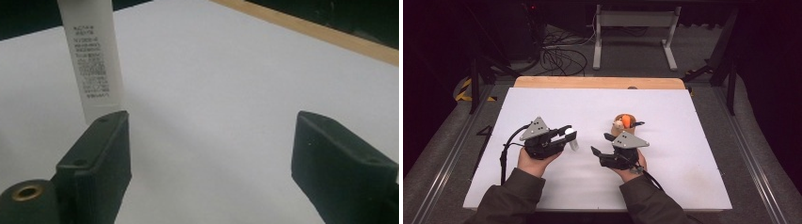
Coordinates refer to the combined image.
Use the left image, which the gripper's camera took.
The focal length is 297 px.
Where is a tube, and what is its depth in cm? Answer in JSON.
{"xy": [92, 52], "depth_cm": 13.6}
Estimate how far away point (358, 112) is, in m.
0.281
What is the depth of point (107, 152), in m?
0.076
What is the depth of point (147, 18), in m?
0.466
